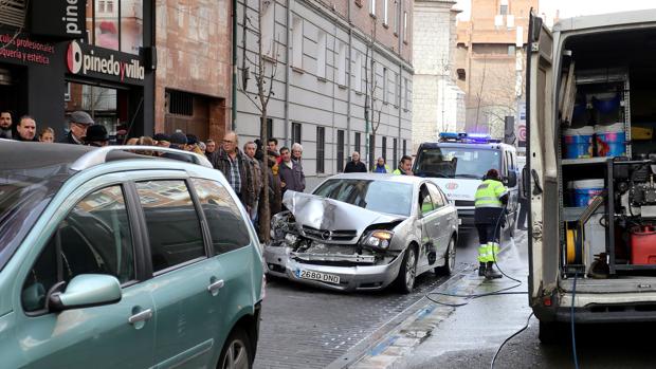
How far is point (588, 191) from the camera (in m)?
7.66
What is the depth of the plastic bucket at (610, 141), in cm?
786.7
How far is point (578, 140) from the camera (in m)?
7.88
